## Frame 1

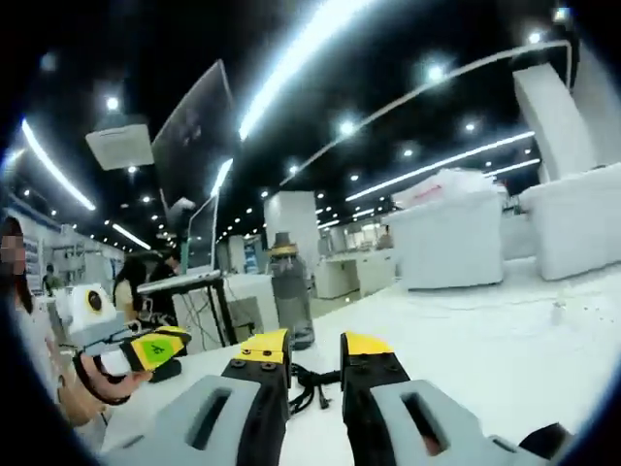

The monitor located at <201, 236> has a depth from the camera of 64 cm.
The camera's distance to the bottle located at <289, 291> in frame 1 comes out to 40 cm.
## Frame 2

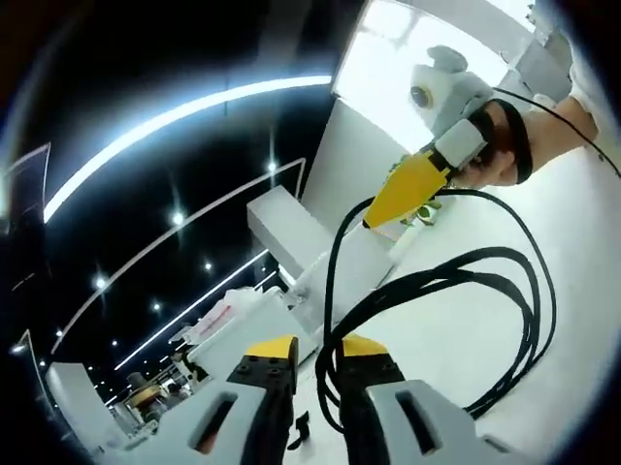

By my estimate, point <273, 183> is 381 cm from the camera.
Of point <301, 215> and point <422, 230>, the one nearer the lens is point <422, 230>.
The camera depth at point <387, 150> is 262 cm.
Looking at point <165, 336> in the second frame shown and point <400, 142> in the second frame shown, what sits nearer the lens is point <400, 142> in the second frame shown.
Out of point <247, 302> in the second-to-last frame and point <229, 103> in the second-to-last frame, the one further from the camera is point <247, 302> in the second-to-last frame.
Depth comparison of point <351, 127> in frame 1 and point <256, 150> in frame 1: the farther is point <256, 150> in frame 1.
